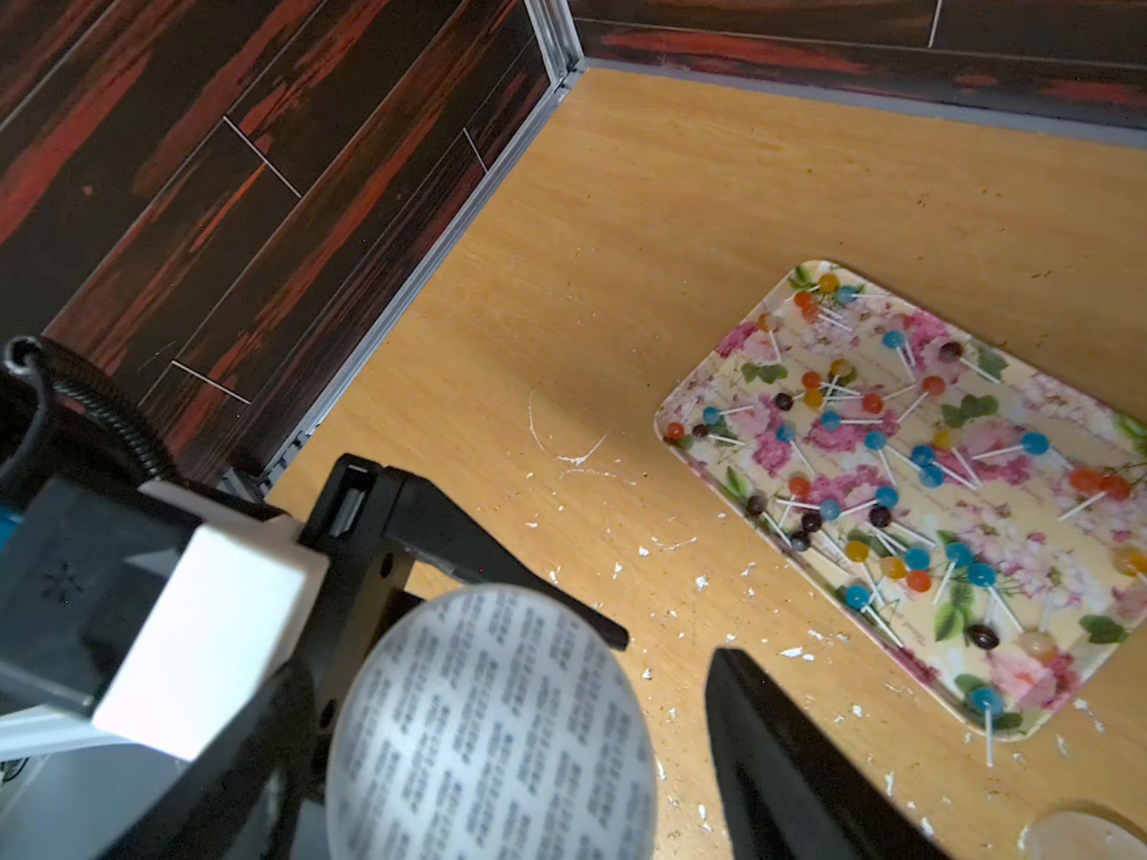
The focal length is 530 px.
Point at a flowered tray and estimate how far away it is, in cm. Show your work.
Pixel: (1054, 557)
Endpoints: (830, 594), (1036, 369)
Apparent size = sqrt((1036 - 830)^2 + (594 - 369)^2) = 305 px
True size: about 21.3 cm
Depth = focal length * true size / apparent size = 530 * 21.3 / 305 = 37.0 cm
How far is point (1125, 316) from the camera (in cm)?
38.3
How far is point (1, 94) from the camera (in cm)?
42.5
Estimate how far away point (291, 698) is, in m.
0.086
